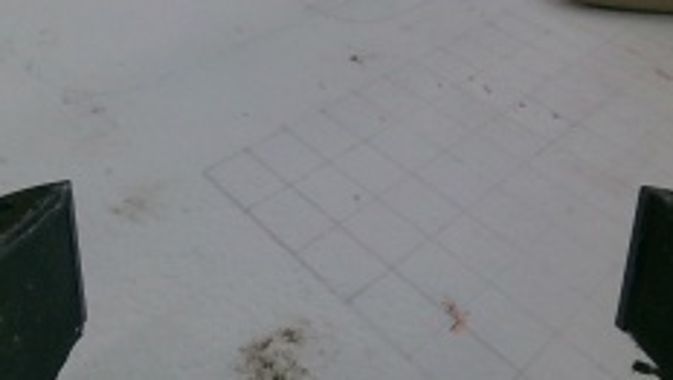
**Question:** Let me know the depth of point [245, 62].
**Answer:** 0.275 meters.

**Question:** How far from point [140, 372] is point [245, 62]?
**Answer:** 0.153 meters.

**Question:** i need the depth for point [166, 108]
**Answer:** 0.245 meters.

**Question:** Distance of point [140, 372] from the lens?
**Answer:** 0.164 meters.

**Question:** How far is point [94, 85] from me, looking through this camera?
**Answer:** 0.251 meters.

